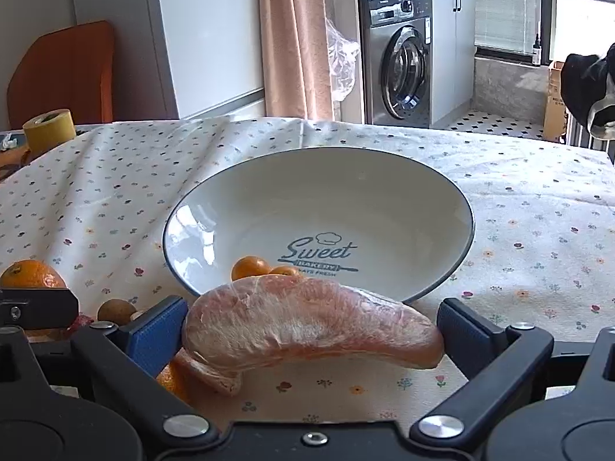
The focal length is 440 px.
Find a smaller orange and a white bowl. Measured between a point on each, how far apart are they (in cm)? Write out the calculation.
Smaller orange: at (248, 263), depth ≈ 26.6 cm
White bowl: at (361, 218), depth ≈ 33.8 cm
Gap across the image ≈ 8.1 cm
Depth gap = 33.8 − 26.6 = 7.2 cm
Straight-line distance = √(gap across the image² + depth gap²) = √(8.1² + 7.2²) = 10.8 cm
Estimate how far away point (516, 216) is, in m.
0.332
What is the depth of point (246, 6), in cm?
118.1
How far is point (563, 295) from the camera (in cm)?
24.7
